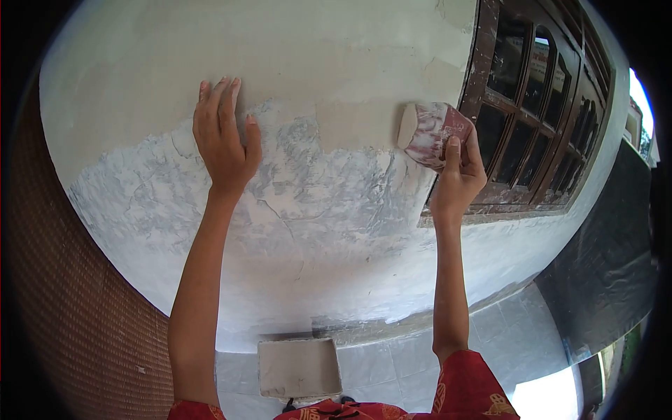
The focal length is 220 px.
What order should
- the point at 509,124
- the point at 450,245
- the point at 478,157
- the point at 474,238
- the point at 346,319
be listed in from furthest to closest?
the point at 346,319, the point at 474,238, the point at 509,124, the point at 450,245, the point at 478,157

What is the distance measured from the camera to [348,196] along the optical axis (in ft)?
1.216

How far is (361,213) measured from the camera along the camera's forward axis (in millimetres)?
400

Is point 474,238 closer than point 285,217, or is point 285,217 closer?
point 285,217

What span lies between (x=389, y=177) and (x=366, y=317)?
71.0 cm

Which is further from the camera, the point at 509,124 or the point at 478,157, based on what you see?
the point at 509,124

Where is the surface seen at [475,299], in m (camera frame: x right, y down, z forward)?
(0.885, 0.531, 1.077)

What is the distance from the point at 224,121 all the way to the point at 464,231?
22.86 inches

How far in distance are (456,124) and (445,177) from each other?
0.077 metres

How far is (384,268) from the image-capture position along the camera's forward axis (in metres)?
0.562

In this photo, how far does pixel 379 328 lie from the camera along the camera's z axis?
3.357 feet

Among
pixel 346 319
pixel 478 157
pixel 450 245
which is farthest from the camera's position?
pixel 346 319

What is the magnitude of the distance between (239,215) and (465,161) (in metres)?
0.382

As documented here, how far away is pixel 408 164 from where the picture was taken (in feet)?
1.120

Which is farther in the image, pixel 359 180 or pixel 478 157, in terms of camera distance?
pixel 359 180

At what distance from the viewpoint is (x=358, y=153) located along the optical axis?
316mm

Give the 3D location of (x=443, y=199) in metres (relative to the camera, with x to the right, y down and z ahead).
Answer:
(0.139, -0.021, 0.253)

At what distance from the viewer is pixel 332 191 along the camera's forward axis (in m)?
0.359

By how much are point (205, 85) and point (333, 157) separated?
210 mm

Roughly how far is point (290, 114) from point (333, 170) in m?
0.111

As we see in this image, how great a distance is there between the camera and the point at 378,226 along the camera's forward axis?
432 millimetres

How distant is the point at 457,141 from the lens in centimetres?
24.3

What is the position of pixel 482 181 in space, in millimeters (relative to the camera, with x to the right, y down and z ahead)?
(196, -45, 235)
